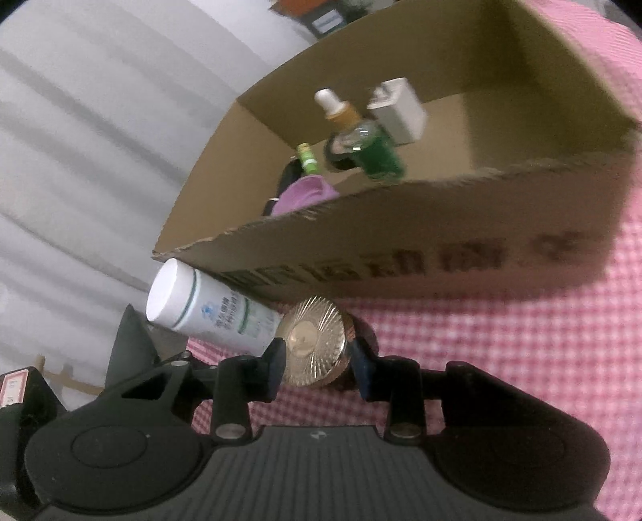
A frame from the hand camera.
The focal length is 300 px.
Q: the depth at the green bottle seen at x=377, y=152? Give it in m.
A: 0.216 m, roughly.
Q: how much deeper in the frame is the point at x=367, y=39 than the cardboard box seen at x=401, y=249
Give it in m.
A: It's 0.076 m farther away.
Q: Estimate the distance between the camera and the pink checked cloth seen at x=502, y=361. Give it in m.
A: Approximately 0.148 m.
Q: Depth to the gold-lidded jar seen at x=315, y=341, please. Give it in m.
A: Estimated at 0.141 m.
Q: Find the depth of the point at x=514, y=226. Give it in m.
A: Its depth is about 0.097 m.
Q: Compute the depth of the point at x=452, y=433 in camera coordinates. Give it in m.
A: Roughly 0.056 m.
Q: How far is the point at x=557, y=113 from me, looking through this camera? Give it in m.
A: 0.164 m or so.
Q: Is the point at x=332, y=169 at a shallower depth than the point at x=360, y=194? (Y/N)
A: N
